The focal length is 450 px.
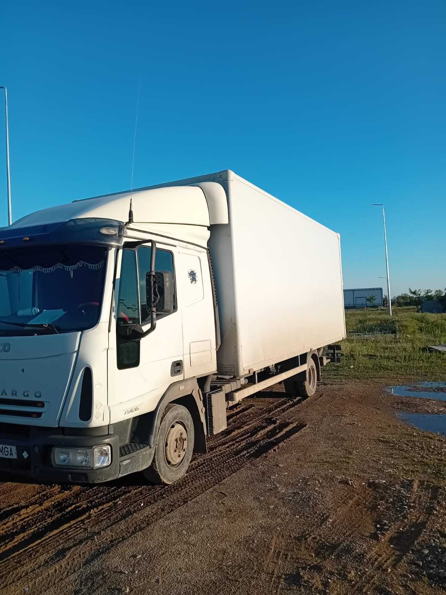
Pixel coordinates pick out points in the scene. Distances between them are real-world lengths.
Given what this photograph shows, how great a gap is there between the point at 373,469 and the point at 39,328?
4240mm

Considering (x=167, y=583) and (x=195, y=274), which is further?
(x=195, y=274)

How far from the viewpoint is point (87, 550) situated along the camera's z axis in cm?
375

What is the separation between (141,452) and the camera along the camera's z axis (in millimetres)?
4277

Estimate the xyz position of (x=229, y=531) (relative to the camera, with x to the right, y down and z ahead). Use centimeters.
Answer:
(6, 210, 404)

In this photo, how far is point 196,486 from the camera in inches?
202

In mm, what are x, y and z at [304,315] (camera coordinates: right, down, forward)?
(1646, 358, 9133)

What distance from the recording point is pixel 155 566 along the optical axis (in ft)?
11.5

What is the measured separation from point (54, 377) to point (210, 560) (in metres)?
1.97

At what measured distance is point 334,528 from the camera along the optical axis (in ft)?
13.4

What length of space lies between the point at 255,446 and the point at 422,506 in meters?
2.64

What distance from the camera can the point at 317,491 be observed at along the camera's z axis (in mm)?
4965

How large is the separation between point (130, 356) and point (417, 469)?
382 cm

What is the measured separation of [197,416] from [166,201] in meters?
2.59

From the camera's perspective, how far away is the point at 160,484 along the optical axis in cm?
488

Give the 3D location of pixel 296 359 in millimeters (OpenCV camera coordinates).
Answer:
(1504, 1275, 9281)

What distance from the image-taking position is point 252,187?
689 cm

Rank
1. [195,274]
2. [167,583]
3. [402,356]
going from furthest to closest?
[402,356] → [195,274] → [167,583]

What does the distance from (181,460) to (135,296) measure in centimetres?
204

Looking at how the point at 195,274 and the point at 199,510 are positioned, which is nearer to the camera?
the point at 199,510

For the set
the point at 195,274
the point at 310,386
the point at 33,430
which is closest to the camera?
the point at 33,430

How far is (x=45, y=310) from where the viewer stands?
13.8 feet

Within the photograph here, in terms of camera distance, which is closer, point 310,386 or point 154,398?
point 154,398
